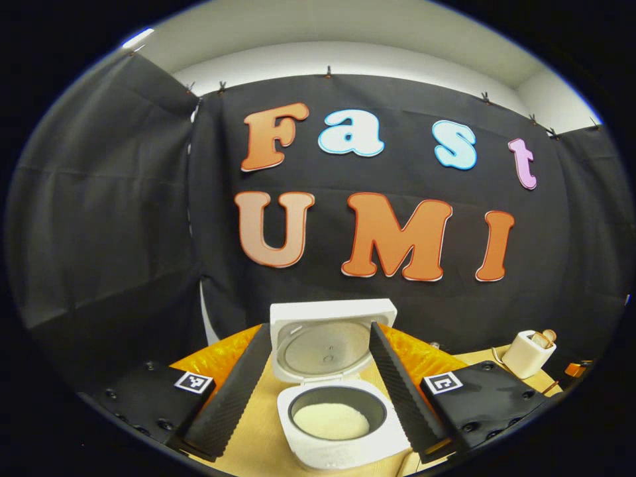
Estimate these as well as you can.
> Which lies at a shorter distance from the camera: the point at (406,310) or the point at (148,272)?
The point at (148,272), I think.
> Camera-to-point at (144,200) range?
22 inches or so.
> Could you estimate how far the point at (283,153) is from the camera?
Maybe 29 inches.
